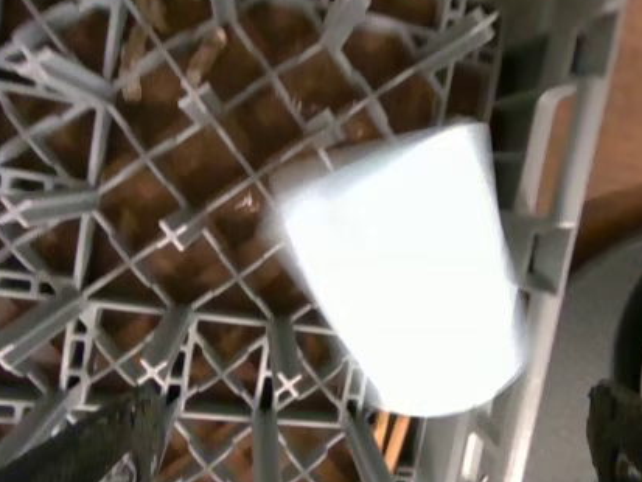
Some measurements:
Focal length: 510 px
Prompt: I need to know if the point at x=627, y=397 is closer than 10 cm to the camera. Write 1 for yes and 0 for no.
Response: 1

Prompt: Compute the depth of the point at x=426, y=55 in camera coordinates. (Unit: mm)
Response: 263

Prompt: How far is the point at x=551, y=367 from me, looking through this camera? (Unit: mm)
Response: 327

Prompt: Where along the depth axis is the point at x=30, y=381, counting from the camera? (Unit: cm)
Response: 28.0

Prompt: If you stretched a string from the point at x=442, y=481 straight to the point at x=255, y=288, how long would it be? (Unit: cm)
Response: 14.9

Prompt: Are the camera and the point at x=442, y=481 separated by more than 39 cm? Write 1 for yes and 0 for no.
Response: 0

